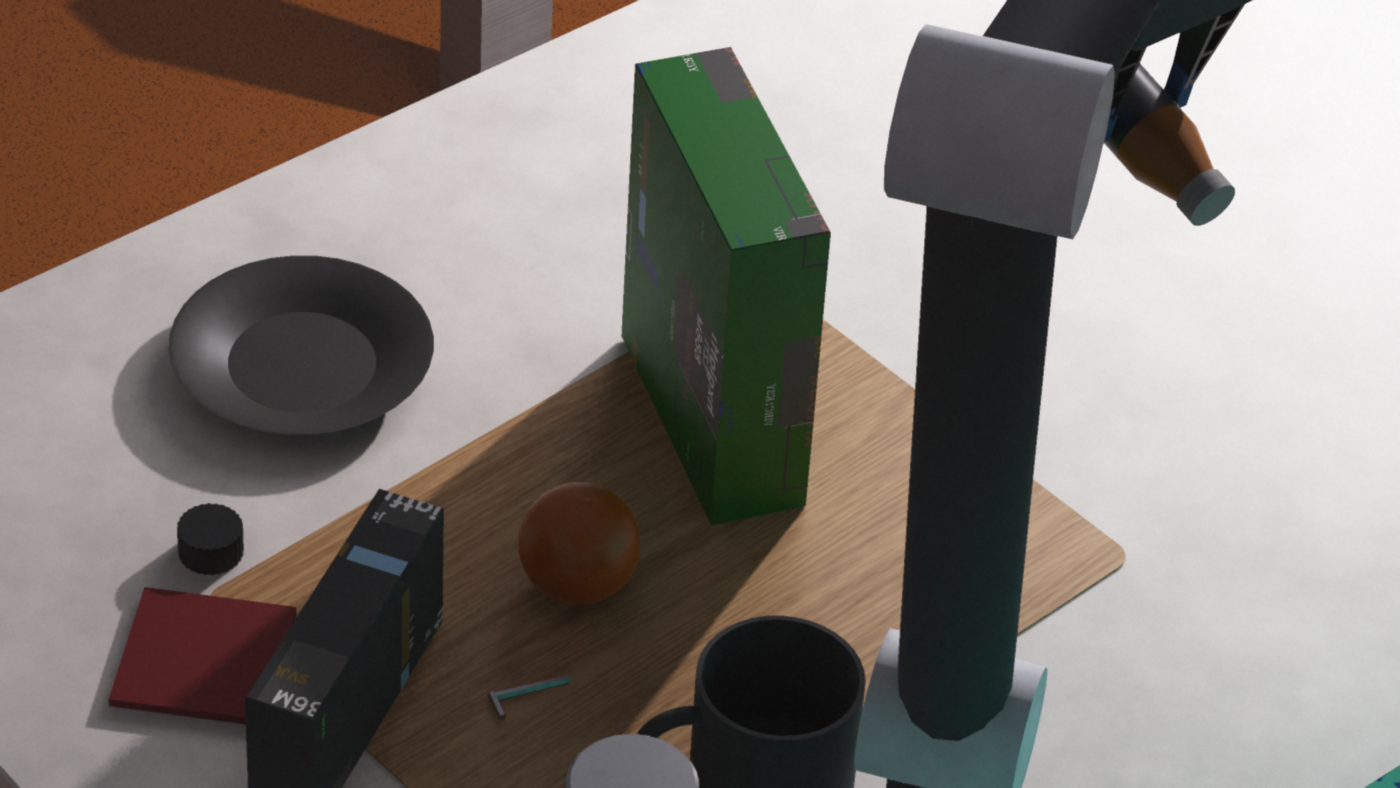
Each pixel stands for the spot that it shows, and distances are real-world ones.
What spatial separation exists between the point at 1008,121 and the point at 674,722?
56.4cm

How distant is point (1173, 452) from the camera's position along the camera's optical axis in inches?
98.44

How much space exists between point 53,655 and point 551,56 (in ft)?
1.919

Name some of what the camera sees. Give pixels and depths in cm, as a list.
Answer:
- cap [210,539]: 238.4 cm
- box [348,649]: 223.4 cm

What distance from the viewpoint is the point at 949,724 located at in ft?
6.935

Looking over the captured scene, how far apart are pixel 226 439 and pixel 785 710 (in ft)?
1.229

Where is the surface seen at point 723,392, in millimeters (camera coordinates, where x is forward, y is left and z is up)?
(2366, -13, 1)

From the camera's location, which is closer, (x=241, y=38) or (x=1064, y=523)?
(x=1064, y=523)

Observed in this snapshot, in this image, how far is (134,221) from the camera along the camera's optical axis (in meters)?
3.809

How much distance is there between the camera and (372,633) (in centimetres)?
225.4

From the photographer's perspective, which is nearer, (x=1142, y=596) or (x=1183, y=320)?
(x=1142, y=596)

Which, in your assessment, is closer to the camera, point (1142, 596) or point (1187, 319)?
point (1142, 596)

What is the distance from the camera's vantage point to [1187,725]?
7.697 feet

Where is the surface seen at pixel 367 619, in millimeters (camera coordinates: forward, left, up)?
(2250, 172, -116)

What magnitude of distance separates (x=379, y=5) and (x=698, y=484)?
66.13 inches

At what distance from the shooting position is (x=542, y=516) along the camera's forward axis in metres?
2.352

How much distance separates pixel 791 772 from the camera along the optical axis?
2.232 m

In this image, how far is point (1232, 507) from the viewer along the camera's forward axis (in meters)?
2.470
